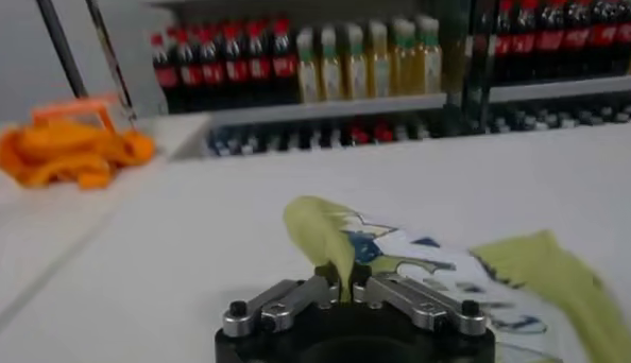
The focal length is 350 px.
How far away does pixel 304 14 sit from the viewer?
1246 millimetres

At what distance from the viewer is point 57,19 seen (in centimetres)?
157.3

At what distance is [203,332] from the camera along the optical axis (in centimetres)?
28.9

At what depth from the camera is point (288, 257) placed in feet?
1.183

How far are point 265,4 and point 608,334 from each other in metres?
1.291

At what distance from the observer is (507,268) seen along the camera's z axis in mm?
308

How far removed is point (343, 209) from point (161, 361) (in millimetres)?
242

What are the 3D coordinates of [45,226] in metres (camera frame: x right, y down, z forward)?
(-0.361, 0.060, 0.468)

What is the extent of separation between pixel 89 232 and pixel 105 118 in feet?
1.122

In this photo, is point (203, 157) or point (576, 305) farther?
point (203, 157)

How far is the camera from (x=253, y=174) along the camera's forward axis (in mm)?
535

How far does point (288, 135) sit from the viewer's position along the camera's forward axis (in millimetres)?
1291

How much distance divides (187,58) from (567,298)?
1.061 meters

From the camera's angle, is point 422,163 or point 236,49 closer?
point 422,163

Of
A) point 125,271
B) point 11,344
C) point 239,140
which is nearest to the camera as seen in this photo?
point 11,344

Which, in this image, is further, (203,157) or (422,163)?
(203,157)

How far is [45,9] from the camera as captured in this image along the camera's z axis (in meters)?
1.538

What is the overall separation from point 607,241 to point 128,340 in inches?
17.62

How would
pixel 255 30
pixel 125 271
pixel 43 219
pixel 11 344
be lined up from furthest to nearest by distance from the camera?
pixel 255 30, pixel 43 219, pixel 125 271, pixel 11 344

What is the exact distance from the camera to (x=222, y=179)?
53.2cm

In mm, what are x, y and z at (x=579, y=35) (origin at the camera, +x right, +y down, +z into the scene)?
(735, -406, 960)

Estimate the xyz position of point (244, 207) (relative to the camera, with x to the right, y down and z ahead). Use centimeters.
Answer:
(-9.1, 3.4, 45.5)

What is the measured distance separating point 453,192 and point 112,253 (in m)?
0.410
